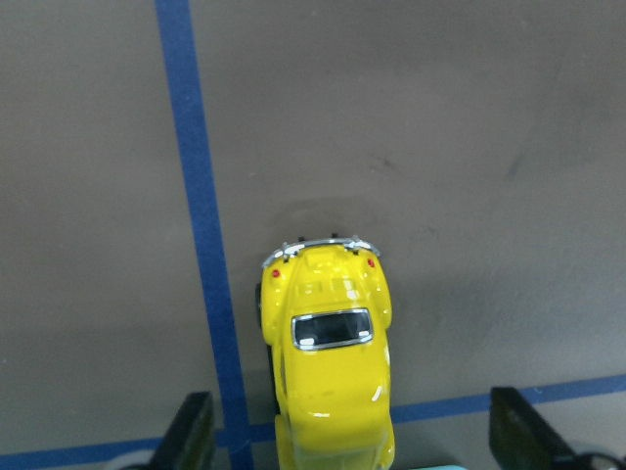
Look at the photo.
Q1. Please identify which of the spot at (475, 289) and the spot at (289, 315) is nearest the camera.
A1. spot at (289, 315)

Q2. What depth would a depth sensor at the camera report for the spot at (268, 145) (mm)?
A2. 157

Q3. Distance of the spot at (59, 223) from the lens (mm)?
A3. 159

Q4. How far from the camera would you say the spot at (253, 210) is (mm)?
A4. 164

